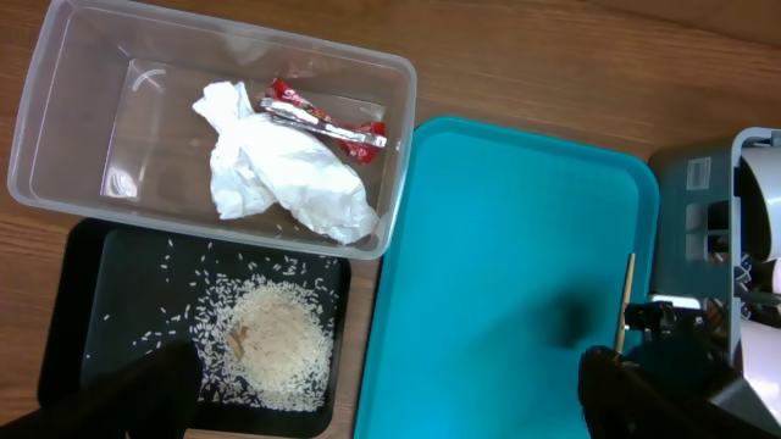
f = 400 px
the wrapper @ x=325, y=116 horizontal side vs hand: left
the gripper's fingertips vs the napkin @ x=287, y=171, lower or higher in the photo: lower
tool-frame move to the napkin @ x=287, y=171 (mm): left 108, down 60, forward 314
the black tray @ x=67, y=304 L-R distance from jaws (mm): left 313
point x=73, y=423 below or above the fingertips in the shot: below
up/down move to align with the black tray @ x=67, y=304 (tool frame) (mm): down 166
